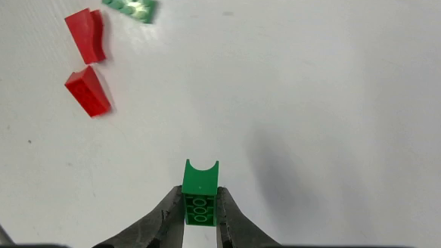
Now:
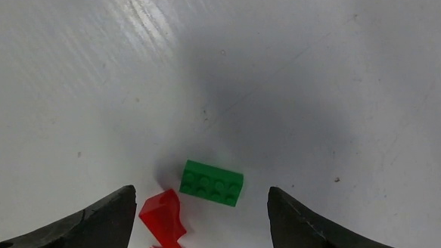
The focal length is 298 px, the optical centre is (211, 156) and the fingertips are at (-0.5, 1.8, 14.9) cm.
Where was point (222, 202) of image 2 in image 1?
[135, 17]
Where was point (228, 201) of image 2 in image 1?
[140, 16]
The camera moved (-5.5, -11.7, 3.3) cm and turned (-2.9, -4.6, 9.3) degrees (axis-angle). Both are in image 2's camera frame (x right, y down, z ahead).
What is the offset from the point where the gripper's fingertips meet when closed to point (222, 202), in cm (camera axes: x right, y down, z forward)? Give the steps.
Same point in image 1: (135, 17)
Lens distortion: small
With the camera's turn undone = (135, 17) rotated by (2.9, 4.6, -9.3) degrees = (136, 14)
Disparity in y = 14 - 202 = -188 px
Pixels from centre = 14 - 156 = -142 px
Depth = (focal length * move down - pixels from centre * move ahead) / disparity = (298 * (-11.7) - (-142) * 3.3) / (-188) = (-3486.6 - (-468.6)) / (-188) = -3018 / (-188) = 16.1 cm
Right of the camera = (x - centre x) * depth / focal length = (222 - 211) * 16.1 / 298 = 0.6 cm
Down from the camera = (y - centre y) * depth / focal length = (202 - 156) * 16.1 / 298 = 2.5 cm
From the fingertips = (right, down, depth) - fingertips = (0.6, 2.5, 16.1) - (-0.5, 1.8, 14.9) = (1.1, 0.7, 1.2) cm
Between the fingers? maybe
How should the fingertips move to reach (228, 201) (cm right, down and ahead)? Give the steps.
Same point in image 1: (140, 16)
Lens distortion: small
With the camera's turn undone = (140, 16) rotated by (2.9, 4.6, -9.3) degrees = (140, 12)
Disparity in y = 12 - 201 = -189 px
Pixels from centre = 12 - 156 = -144 px
Depth = (focal length * move down - pixels from centre * move ahead) / disparity = (298 * (-11.7) - (-144) * 3.3) / (-189) = (-3486.6 - (-475.2)) / (-189) = -3011.4 / (-189) = 15.9 cm
Right of the camera = (x - centre x) * depth / focal length = (228 - 211) * 15.9 / 298 = 0.9 cm
Down from the camera = (y - centre y) * depth / focal length = (201 - 156) * 15.9 / 298 = 2.4 cm
From the fingertips = (right, down, depth) - fingertips = (0.9, 2.4, 15.9) - (-0.5, 1.8, 14.9) = (1.4, 0.6, 1.0) cm
Between the fingers? maybe
